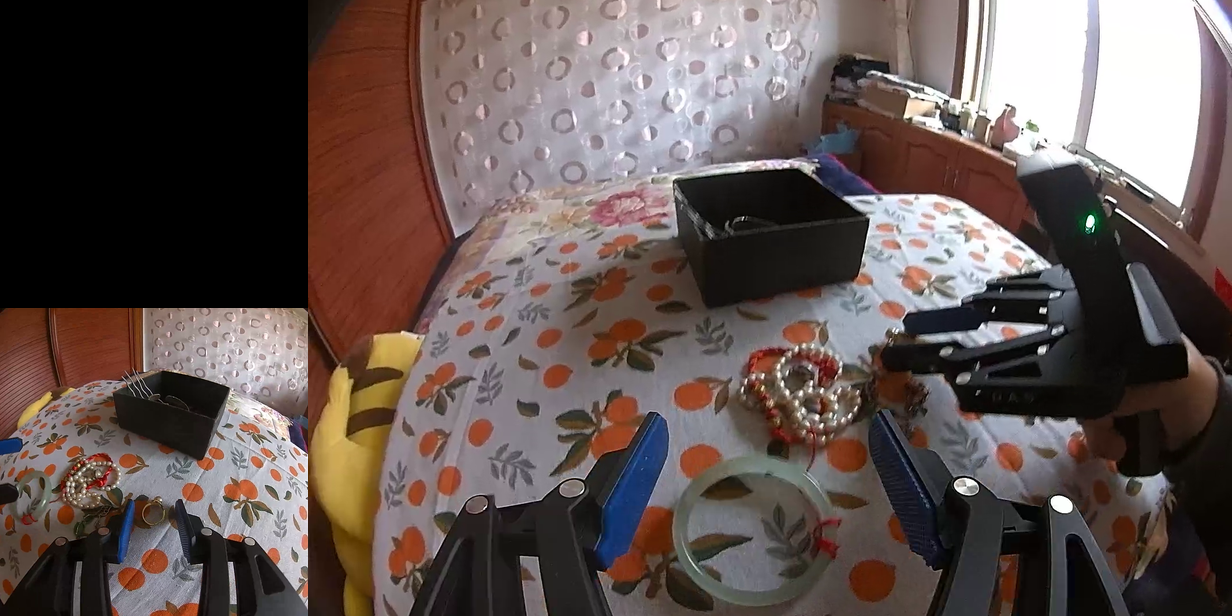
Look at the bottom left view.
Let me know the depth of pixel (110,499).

13 centimeters

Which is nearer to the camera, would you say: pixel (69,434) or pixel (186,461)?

pixel (186,461)

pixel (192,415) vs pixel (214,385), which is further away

pixel (214,385)

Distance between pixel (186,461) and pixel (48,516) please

17 centimeters

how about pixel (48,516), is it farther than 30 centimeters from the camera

no

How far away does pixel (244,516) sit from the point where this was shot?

12 centimeters

